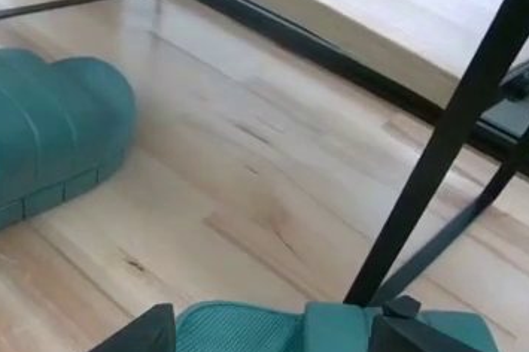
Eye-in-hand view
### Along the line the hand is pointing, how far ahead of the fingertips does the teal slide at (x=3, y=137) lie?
14.4 cm

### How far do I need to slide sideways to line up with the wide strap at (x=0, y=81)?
Left by 13.5 cm

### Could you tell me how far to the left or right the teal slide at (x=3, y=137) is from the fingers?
Left by 12.0 cm

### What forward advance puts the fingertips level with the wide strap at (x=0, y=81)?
18.2 cm

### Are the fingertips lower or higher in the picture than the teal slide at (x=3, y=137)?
Lower

